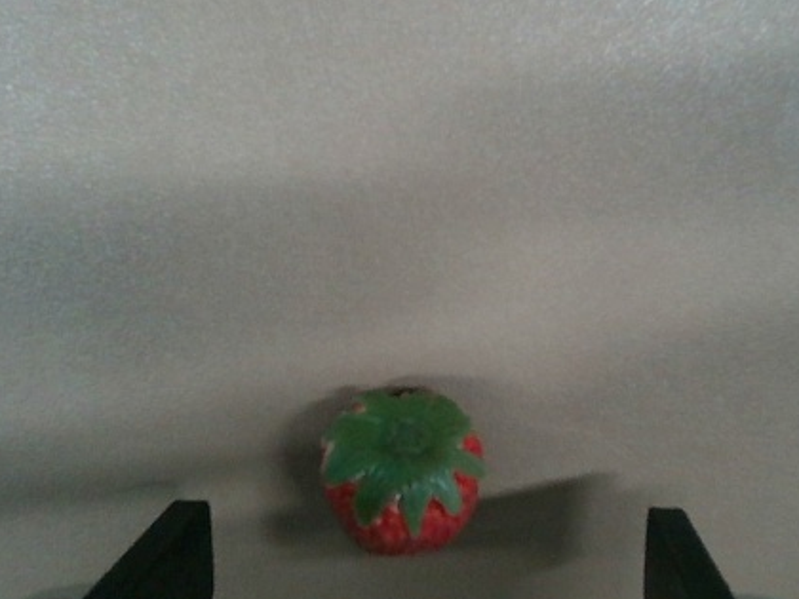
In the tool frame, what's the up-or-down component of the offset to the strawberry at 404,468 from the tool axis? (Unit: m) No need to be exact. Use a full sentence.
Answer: Measured in the wrist cam image, the strawberry at 404,468's vertical distance from the end effector's aim line is 0.03 metres up.
